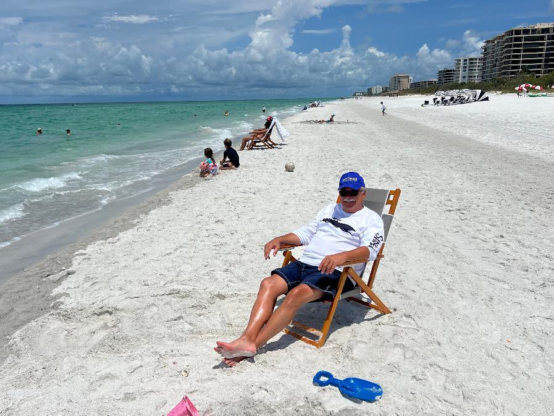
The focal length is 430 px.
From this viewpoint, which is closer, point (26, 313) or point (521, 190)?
point (26, 313)

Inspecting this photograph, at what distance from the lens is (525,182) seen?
8.25m

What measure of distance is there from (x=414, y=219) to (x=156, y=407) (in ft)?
15.8

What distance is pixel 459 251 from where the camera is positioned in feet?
16.9

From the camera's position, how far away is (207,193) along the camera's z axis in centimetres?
893

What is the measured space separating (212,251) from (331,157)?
754cm

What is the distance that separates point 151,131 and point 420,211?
2597 centimetres

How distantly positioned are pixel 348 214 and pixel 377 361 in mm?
1239

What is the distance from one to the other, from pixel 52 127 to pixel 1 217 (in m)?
32.3

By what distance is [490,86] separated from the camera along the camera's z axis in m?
57.6

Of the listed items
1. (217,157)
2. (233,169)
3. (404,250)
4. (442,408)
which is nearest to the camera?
(442,408)

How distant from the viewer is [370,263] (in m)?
5.06

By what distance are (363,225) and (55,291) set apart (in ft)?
10.8

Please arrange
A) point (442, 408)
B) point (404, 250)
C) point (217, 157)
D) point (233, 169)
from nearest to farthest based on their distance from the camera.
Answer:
point (442, 408), point (404, 250), point (233, 169), point (217, 157)

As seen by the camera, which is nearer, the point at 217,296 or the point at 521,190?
the point at 217,296

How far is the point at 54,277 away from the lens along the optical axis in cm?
493

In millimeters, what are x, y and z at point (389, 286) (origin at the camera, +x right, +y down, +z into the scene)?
(1129, 791, 4356)

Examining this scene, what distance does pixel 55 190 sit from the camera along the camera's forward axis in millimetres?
10616

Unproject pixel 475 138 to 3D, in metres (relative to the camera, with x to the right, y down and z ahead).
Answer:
(6.97, -2.42, 15.44)

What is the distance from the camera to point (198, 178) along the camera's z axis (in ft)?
36.1

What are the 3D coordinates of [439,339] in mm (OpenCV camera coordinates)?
(1266, 1028, 3377)

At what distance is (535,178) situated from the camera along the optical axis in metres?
8.51

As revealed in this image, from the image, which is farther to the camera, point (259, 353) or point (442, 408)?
point (259, 353)
